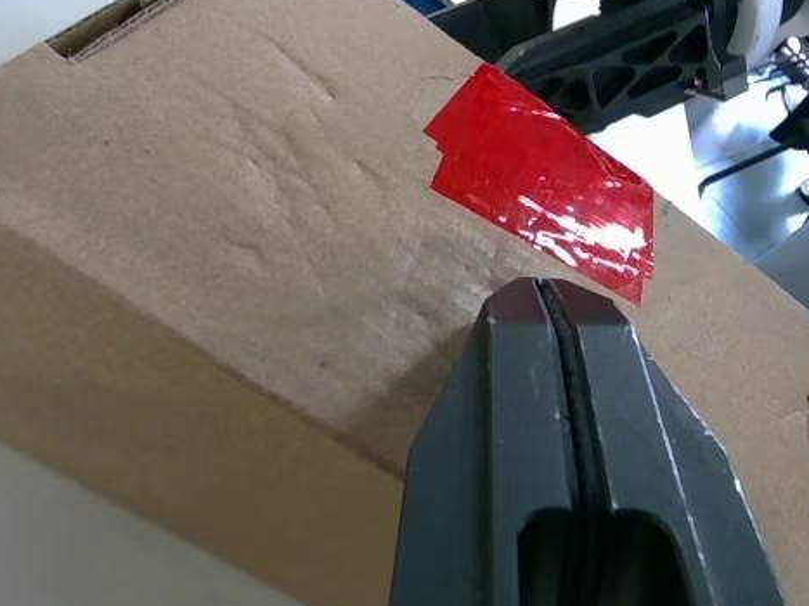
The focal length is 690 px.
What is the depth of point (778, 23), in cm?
19.6
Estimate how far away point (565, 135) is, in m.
0.14
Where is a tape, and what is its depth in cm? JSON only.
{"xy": [541, 177], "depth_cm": 12.9}
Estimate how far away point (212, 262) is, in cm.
8.5
